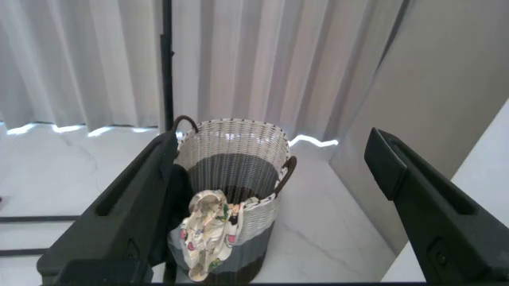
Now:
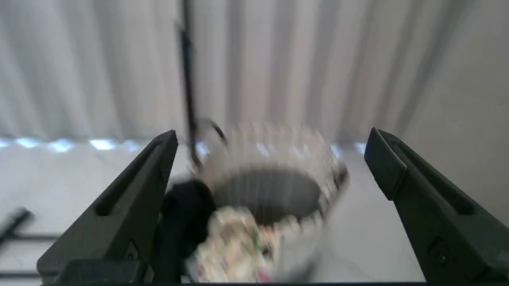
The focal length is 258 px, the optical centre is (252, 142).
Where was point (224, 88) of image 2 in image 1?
[192, 78]
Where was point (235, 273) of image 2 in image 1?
[210, 238]
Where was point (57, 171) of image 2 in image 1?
[24, 158]
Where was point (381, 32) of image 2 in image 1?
[334, 33]
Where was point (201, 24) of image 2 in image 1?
[170, 16]
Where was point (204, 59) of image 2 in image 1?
[173, 50]
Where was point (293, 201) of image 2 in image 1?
[253, 180]
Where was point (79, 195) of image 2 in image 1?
[51, 180]
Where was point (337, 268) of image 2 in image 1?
[291, 236]
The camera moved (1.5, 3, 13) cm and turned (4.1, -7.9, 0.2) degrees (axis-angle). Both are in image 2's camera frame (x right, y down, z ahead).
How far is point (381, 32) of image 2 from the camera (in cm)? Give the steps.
Match in image 1: (334, 33)
Lens distortion: small
Without the rotation = (334, 33) rotated by (-4.1, 7.9, -0.2) degrees = (372, 49)
Shift in y = 49 - 32 = 17 px
Pixels from centre = 49 - 142 = -93 px
Depth = (focal length * move down - pixels from centre * move ahead) / shift = (258 * 3 - (-93) * 13) / 17 = (774 - (-1209)) / 17 = 1983 / 17 = 116.6 cm
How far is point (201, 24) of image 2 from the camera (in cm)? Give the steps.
Match in image 1: (170, 16)
Lens distortion: small
Without the rotation = (170, 16) rotated by (-4.1, 7.9, -0.2) degrees = (209, 42)
Shift in y = 42 - 24 = 18 px
Pixels from centre = 42 - 142 = -100 px
Depth = (focal length * move down - pixels from centre * move ahead) / shift = (258 * 3 - (-100) * 13) / 18 = (774 - (-1300)) / 18 = 2074 / 18 = 115.2 cm
